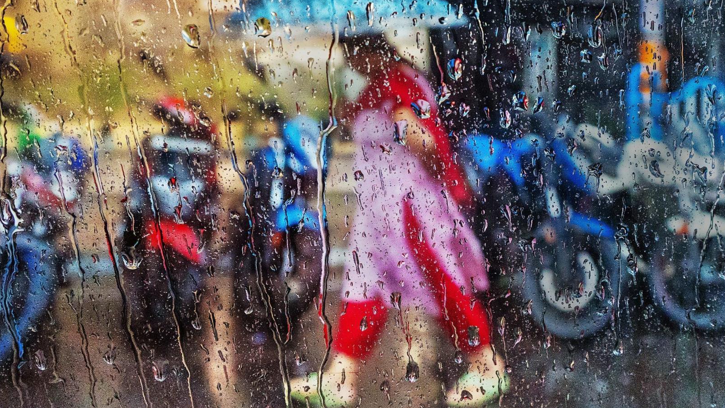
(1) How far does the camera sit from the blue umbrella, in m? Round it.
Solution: Roughly 2.9 m from the viewpoint.
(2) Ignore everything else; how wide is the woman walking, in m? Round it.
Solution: I'd estimate 0.5 m.
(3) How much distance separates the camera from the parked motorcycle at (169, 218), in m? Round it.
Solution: Looks like 2.9 m.
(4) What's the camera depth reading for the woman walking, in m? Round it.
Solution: 3.0 m or so.
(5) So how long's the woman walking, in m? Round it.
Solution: Best guess, 1.6 m.
